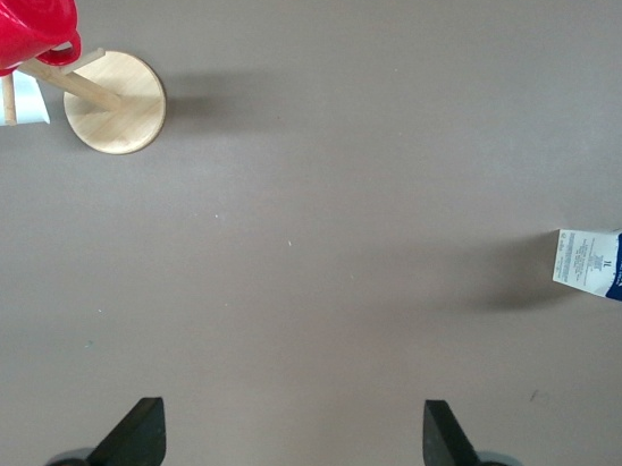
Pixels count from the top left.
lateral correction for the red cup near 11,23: Left.
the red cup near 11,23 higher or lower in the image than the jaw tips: Higher.
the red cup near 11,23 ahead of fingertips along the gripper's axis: 12 cm.
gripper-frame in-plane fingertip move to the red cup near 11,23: Left 18 cm, up 20 cm.
